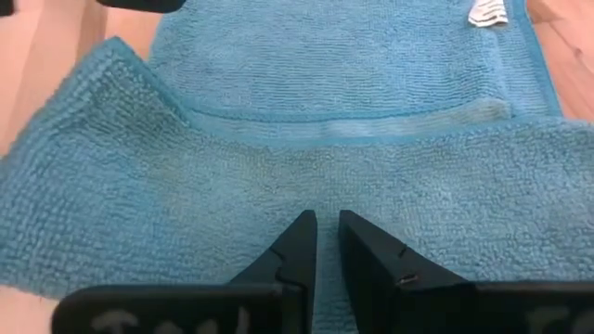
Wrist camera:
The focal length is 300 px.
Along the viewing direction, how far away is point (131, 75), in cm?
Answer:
10.3
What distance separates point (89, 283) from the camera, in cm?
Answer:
8.8
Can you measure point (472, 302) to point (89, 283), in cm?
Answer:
9.9
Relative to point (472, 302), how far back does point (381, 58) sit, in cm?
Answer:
11.8
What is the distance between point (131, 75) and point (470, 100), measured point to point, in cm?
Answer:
14.1
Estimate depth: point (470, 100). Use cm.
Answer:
13.8
